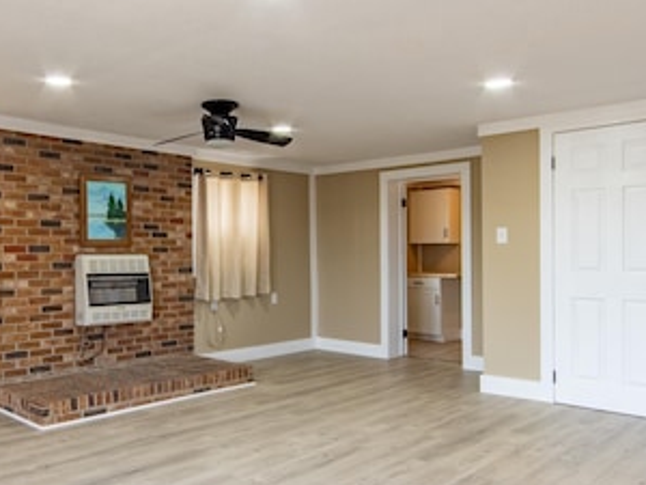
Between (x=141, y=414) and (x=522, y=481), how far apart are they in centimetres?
258

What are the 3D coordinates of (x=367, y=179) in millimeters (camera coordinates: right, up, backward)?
(465, 738, -7493)

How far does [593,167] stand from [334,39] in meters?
2.82

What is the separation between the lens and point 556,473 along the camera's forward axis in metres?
3.67

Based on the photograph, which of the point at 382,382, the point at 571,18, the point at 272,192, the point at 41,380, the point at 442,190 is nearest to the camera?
the point at 571,18

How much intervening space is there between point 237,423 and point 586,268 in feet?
9.77

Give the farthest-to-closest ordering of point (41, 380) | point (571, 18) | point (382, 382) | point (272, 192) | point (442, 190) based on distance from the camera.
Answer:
point (442, 190), point (272, 192), point (382, 382), point (41, 380), point (571, 18)

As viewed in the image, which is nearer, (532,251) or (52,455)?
(52,455)

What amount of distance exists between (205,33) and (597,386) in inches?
159

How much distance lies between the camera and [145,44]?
10.2ft

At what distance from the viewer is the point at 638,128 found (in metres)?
5.00

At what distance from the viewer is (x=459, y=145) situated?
6640mm

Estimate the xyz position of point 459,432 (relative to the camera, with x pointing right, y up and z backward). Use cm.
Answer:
(89, -129, -438)

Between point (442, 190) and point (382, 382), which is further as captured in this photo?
point (442, 190)

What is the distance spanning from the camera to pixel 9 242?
4.67 m

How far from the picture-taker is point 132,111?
4582 millimetres

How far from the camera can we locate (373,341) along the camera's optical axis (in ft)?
24.2

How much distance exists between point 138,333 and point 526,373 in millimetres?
3447

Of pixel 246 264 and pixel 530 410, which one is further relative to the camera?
pixel 246 264

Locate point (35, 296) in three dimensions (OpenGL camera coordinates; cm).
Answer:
(-244, -46, -484)

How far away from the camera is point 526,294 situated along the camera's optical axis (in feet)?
17.9

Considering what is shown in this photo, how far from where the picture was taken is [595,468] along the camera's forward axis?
12.4 ft

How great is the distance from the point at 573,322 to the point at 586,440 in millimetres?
1185
